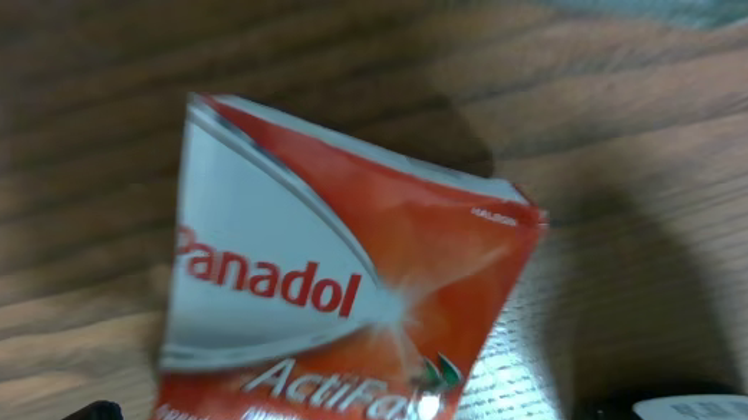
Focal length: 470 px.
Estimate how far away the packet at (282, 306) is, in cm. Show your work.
Real size ≈ 6.2 cm
Edge pixels: (172, 279), (476, 354)
Size in pixels = sqrt((476 - 172)^2 + (354 - 279)^2) = 313 px
Depth = focal length * real size / size in pixels = 470 * 6.2 / 313 = 9.3 cm
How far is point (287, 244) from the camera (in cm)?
8.6
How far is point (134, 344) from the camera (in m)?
0.133
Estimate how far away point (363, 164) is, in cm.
8.5
